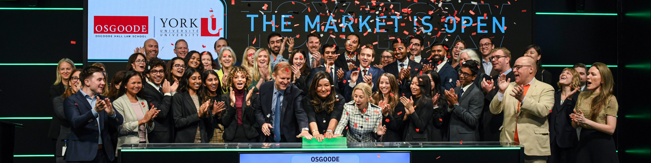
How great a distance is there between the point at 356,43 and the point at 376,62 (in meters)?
0.48

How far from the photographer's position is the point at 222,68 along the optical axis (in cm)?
659

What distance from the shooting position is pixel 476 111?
216 inches

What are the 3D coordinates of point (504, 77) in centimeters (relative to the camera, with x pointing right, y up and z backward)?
(173, 4, -515)

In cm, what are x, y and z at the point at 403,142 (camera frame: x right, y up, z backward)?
(62, -48, -426)

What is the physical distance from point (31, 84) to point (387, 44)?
4.75m

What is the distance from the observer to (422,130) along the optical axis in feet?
17.8

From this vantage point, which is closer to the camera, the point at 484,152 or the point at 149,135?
the point at 484,152

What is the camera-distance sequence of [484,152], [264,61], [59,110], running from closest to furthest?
1. [484,152]
2. [59,110]
3. [264,61]

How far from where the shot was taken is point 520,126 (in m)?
5.19

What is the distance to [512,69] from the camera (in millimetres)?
5922

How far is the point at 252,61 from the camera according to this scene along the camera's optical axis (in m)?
6.60

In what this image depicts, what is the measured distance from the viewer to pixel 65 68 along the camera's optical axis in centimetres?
632

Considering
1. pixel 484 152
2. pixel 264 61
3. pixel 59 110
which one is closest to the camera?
pixel 484 152

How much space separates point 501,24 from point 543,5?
65cm

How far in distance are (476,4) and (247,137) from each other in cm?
370

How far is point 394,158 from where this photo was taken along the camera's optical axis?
3960mm

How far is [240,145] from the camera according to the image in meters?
4.07

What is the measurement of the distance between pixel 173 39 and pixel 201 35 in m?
0.36

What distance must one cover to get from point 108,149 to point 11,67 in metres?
3.13

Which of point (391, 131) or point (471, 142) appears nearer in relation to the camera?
point (471, 142)

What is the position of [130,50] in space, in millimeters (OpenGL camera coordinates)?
(-2564, 408, -6990)

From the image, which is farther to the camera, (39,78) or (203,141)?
(39,78)
